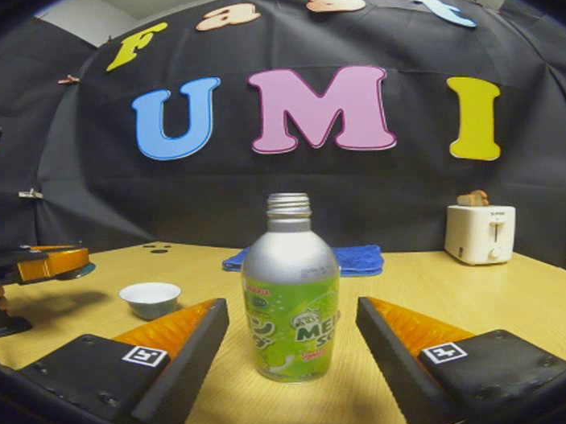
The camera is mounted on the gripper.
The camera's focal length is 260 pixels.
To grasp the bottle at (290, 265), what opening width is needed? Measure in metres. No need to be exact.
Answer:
0.06
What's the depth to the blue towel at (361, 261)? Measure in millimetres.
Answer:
505
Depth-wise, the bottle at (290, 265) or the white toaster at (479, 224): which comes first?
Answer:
bottle
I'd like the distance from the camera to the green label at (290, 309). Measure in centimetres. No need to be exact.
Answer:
13
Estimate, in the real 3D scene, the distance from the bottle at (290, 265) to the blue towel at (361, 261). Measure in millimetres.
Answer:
408
